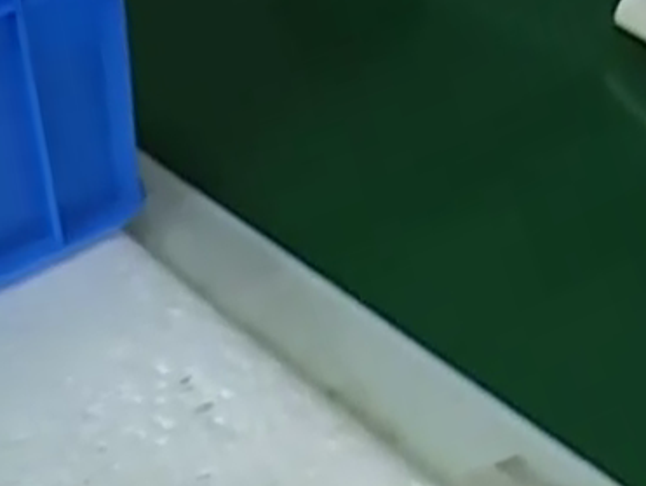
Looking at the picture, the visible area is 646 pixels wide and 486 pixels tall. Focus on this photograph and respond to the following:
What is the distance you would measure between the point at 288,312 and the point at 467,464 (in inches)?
3.29

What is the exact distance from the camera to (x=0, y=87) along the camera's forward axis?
0.362 m

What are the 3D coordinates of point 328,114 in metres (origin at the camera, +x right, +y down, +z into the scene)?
(0.004, -0.100, 0.919)

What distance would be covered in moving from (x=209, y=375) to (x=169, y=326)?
2.3 centimetres

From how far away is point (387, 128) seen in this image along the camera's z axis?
3.005 feet

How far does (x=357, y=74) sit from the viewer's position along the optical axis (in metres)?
0.897

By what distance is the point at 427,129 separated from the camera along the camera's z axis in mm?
911

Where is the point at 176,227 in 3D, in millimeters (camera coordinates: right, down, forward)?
(-55, -6, 450)

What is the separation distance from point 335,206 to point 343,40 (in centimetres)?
14.3

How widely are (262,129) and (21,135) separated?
0.549m

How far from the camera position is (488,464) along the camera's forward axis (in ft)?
1.213

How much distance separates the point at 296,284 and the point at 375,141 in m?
0.509

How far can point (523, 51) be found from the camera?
0.846m

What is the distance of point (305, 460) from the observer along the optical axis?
35.3 centimetres

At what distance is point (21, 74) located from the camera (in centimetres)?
36.3

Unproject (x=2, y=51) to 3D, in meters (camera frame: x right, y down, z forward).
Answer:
(-0.096, -0.057, 0.352)

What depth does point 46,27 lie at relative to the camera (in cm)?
35.8
